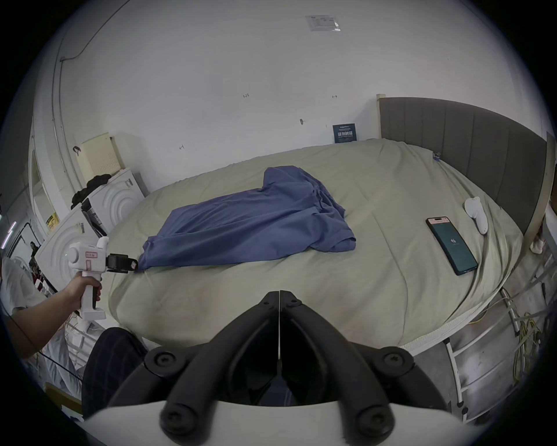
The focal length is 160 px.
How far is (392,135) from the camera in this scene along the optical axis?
2.579 feet

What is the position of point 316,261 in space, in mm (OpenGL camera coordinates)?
(70, -71, -300)

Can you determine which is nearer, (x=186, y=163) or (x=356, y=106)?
(x=356, y=106)

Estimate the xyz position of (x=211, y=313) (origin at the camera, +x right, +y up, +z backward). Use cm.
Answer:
(-11.9, -16.0, -25.1)

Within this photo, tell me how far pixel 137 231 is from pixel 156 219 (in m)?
0.129

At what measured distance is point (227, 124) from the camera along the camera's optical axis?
103.9cm

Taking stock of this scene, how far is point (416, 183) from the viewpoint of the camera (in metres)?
0.399

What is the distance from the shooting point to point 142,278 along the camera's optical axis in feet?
1.157

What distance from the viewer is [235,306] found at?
25.6 centimetres

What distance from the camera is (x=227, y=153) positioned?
1178mm

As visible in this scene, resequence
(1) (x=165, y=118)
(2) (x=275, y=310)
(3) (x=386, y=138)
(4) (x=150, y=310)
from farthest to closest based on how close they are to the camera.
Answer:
(1) (x=165, y=118) → (3) (x=386, y=138) → (4) (x=150, y=310) → (2) (x=275, y=310)

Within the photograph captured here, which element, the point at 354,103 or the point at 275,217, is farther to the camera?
the point at 354,103

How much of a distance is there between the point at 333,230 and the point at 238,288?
219 millimetres

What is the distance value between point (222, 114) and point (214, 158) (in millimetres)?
353

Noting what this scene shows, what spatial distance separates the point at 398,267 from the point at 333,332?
0.262 metres

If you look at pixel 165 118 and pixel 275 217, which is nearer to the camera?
pixel 275 217

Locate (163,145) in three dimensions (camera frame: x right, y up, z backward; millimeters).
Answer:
(-1011, 682, -1106)

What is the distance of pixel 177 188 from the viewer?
998mm

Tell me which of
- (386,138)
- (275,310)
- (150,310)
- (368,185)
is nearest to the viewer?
(275,310)

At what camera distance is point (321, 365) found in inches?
1.78

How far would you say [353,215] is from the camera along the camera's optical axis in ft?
1.221

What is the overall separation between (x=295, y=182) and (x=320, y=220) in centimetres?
20.4

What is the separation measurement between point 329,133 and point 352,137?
7.19 inches
